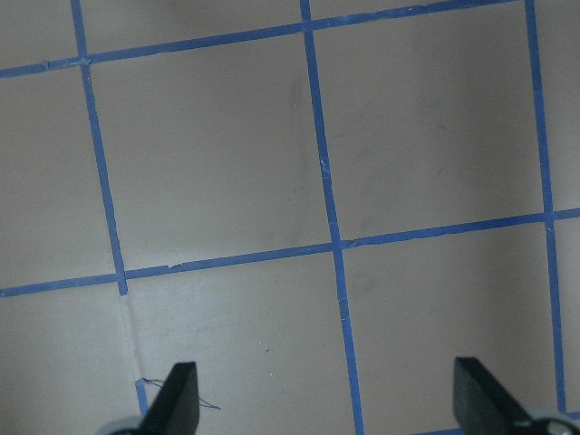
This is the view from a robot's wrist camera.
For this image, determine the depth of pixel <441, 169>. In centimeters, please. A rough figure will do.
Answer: 46 centimeters.
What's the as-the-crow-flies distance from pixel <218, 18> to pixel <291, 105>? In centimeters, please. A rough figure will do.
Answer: 12 centimeters.
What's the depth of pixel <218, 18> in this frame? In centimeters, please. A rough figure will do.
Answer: 44 centimeters.
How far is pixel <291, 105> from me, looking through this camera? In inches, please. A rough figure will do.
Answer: 18 inches.
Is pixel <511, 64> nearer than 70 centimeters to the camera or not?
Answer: Yes.
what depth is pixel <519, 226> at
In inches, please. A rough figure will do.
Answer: 18 inches.
